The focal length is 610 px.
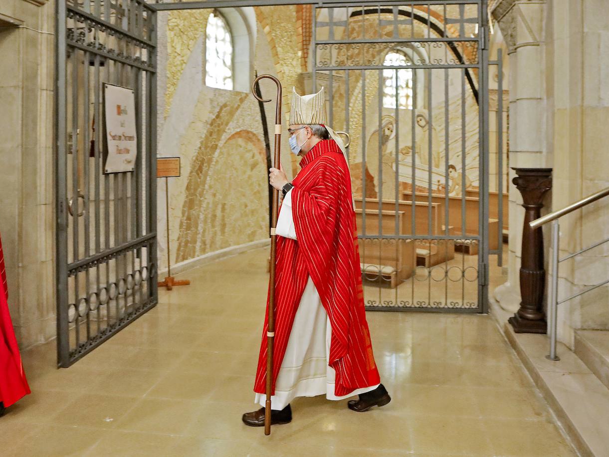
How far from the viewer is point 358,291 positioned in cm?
330

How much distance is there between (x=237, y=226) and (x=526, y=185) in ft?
16.8

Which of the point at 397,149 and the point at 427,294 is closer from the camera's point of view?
the point at 397,149

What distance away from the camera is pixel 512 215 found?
5629 mm

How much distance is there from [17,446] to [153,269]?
2755 millimetres

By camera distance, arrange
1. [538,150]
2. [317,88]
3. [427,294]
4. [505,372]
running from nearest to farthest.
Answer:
[505,372]
[538,150]
[427,294]
[317,88]

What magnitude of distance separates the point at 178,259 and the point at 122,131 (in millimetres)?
2869

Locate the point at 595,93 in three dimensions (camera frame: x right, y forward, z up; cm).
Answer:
(188, 392, 87)

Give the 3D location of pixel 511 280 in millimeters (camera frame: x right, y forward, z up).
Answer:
(1904, 5586, -478)

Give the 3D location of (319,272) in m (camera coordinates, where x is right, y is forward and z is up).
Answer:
(0.08, 3.08, -0.22)

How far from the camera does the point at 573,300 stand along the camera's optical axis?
403 cm

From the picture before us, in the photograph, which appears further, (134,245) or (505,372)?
(134,245)

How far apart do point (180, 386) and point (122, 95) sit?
233cm

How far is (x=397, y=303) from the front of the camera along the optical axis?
5.76 meters

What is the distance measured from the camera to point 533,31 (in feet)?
15.6

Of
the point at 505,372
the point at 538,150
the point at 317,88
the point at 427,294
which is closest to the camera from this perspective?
the point at 505,372

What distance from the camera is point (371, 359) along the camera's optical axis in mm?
3340

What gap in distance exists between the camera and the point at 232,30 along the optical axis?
9.11 metres

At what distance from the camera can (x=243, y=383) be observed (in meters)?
3.85

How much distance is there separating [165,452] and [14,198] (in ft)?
7.48

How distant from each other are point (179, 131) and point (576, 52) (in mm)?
4742

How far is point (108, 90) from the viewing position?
15.0 ft

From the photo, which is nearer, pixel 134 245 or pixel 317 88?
pixel 134 245
